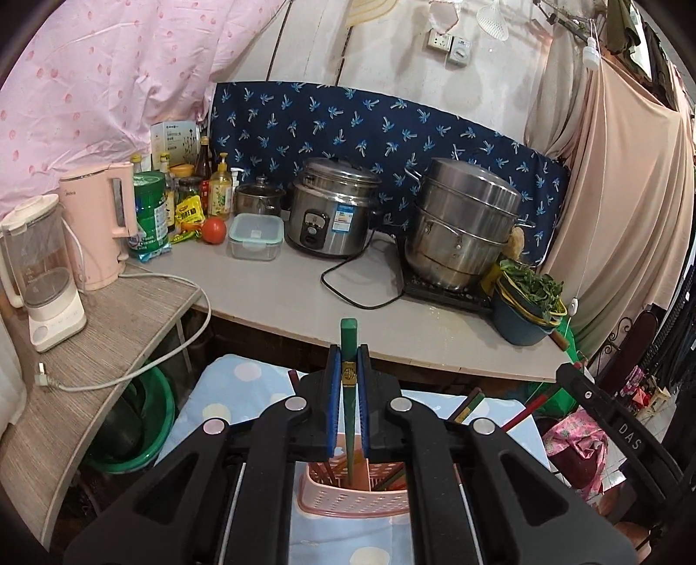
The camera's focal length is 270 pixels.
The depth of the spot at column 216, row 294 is 52.2cm.
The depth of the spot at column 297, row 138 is 85.6cm.
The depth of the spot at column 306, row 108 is 79.0cm.
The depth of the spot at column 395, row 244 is 100.0cm.
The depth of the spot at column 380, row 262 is 84.3cm.
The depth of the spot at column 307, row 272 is 68.6cm.
